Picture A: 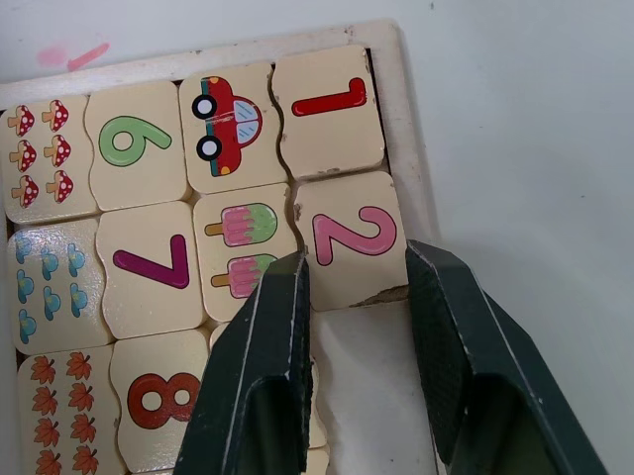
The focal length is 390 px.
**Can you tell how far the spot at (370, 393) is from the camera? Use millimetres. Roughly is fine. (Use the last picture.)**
110 millimetres

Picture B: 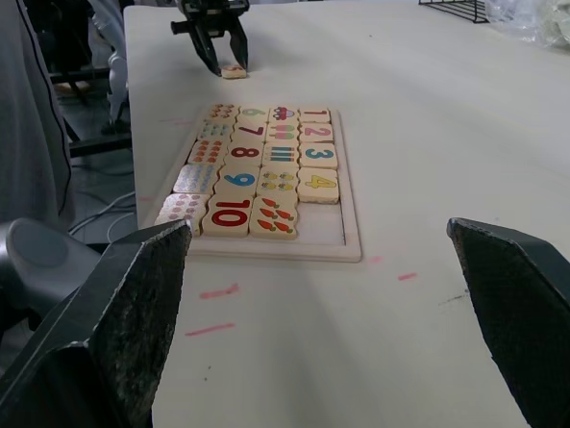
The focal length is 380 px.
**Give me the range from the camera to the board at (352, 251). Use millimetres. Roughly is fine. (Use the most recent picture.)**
220 millimetres

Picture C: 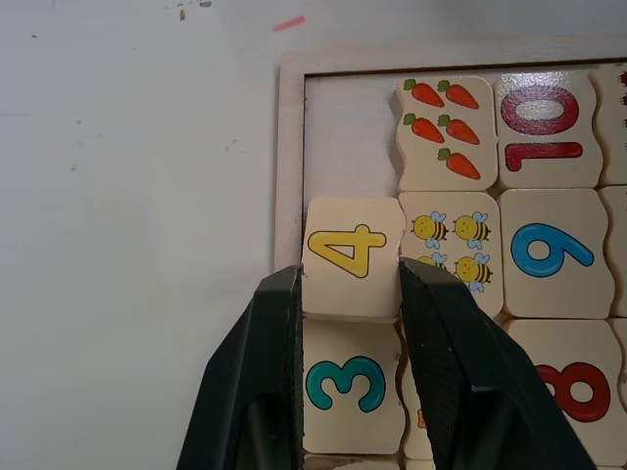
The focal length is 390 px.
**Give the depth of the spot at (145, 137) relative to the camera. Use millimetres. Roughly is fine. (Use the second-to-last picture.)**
326 millimetres

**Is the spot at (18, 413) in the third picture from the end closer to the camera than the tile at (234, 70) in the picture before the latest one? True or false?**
true

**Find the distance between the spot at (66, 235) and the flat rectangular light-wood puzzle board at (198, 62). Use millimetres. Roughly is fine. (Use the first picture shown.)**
66 millimetres

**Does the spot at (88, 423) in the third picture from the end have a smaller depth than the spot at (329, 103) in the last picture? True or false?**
true

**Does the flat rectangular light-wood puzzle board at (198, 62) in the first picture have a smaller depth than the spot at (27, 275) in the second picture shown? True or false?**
true

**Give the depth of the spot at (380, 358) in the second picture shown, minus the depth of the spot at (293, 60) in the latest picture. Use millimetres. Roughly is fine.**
34 millimetres

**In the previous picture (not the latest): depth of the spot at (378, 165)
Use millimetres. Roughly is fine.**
298 millimetres

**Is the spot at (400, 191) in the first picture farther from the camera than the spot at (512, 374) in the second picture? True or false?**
true

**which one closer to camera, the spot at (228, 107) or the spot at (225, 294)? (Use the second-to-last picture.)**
the spot at (225, 294)

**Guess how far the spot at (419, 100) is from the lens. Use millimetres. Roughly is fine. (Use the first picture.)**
119 millimetres

